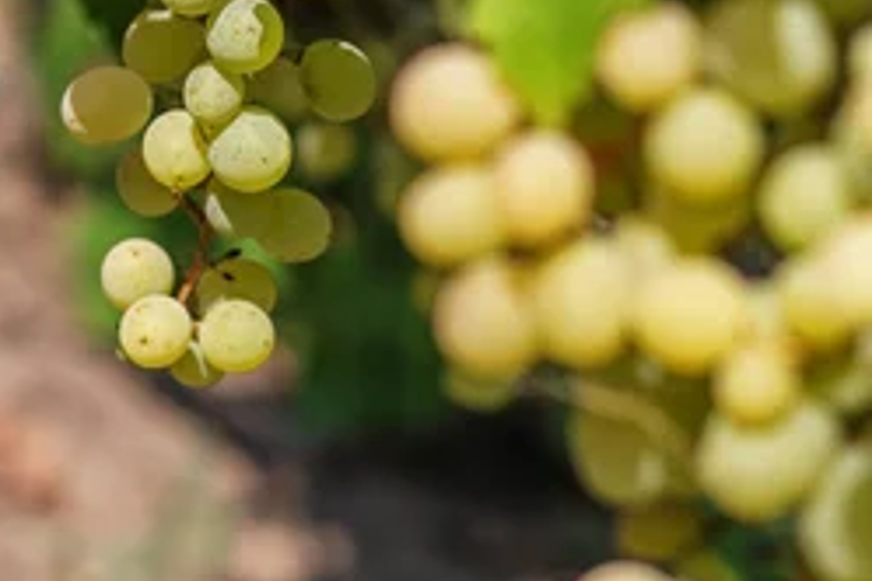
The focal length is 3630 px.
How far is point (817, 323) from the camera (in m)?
0.42
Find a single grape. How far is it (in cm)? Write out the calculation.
Position in the image: (450, 106)
Opposite edges: (390, 99), (516, 110)
Apparent size = sqrt((516 - 390)**2 + (110 - 99)**2) = 126 px
Physical size ~ 1.5 cm
Distance from the camera = focal length * physical size / apparent size = 3630 * 1.5 / 126 = 43.2 cm
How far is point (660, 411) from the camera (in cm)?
44.8
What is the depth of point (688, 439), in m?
0.45
